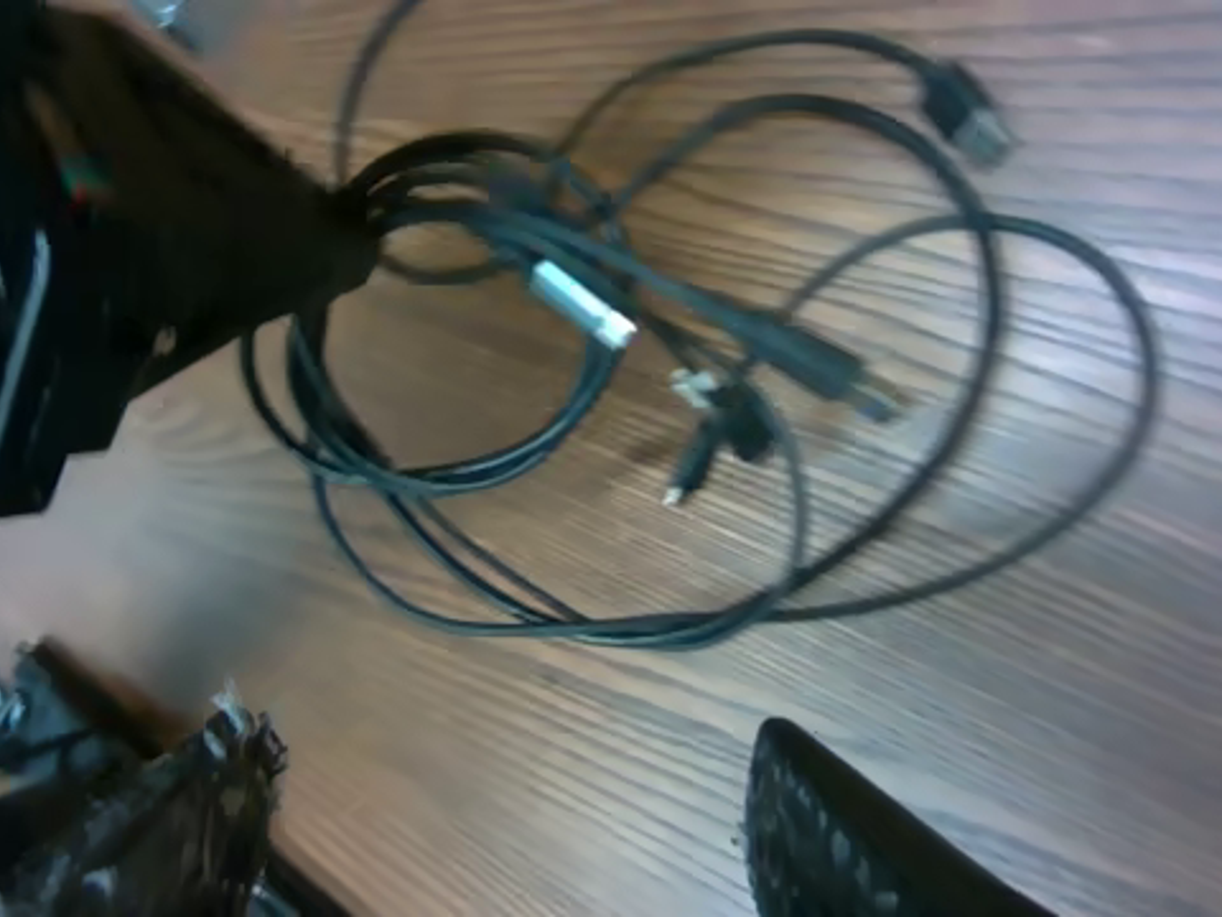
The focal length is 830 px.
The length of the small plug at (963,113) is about 34 mm.
